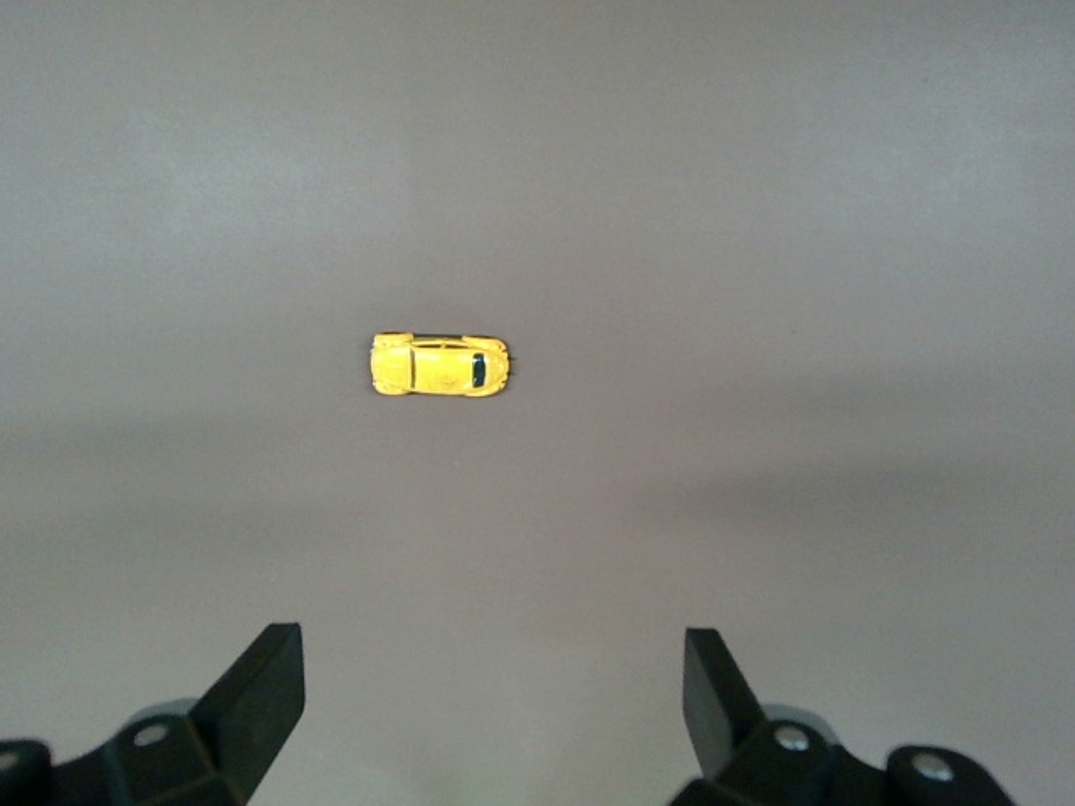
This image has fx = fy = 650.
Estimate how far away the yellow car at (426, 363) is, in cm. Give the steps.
True size ≈ 10.4 cm
Edges: (370, 362), (507, 365)
Size in the image = sqrt((507 - 370)^2 + (365 - 362)^2) = 137 px
Depth = focal length * true size / size in the image = 650 * 10.4 / 137 = 49.3 cm
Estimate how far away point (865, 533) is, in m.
0.544
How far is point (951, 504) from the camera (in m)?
0.537
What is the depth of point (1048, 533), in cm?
54.1
